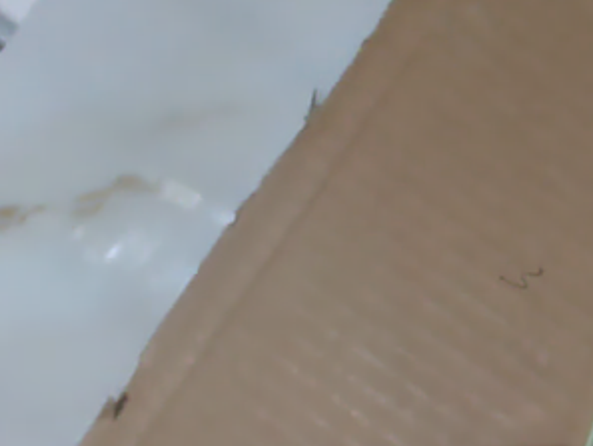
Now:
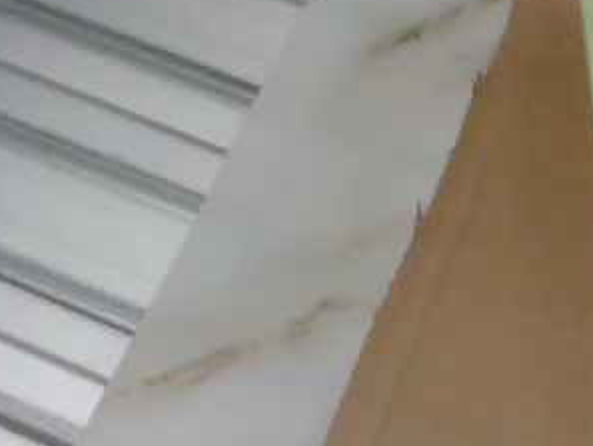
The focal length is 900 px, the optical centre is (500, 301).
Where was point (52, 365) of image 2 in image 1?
out of view
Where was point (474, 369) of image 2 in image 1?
[274, 289]
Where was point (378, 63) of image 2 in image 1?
out of view
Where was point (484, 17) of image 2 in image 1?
out of view
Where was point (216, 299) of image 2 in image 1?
[8, 149]
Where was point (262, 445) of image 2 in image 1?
[32, 321]
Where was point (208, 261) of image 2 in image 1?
[7, 103]
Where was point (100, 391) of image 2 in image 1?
out of view
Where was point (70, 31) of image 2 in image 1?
out of view
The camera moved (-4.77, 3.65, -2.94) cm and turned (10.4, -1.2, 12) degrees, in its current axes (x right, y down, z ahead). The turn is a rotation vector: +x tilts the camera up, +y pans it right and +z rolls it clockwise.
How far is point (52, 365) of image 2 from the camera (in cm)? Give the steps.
In image 1: out of view, so can't triangulate
Depth ~ 30.8 cm
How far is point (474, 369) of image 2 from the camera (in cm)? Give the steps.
In image 1: (274, 289)
Lens distortion: small
With the camera's turn undone = (274, 289) rotated by (-10.4, 1.2, -12) degrees = (310, 499)
Parallax in x = 310 - 474 = -164 px
Pixels from centre = 310 - 500 = -190 px
Depth = (focal length * move right - pixels from centre * move ahead) / parallax = (900 * (-4.77) - (-190) * (-2.94)) / (-164) = (-4293 - 558.6) / (-164) = -4851.6 / (-164) = 29.6 cm
